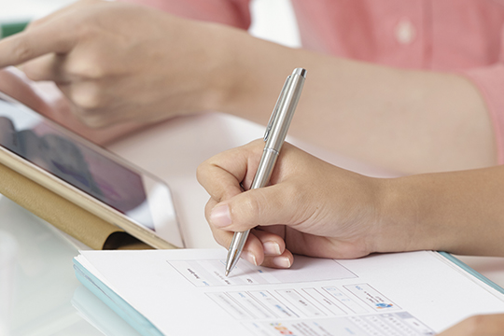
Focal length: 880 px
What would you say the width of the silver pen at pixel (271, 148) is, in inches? 0.3 in, roughly.
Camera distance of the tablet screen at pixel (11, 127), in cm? Roughly 58.1 cm from the viewpoint.
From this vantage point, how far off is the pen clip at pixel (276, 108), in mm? That's 502 mm.
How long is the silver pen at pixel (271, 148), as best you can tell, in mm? It's about 124 mm long.
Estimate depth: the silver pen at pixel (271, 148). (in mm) The depth is 495 mm.
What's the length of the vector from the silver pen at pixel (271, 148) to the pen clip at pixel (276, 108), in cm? 2.5 cm or so.
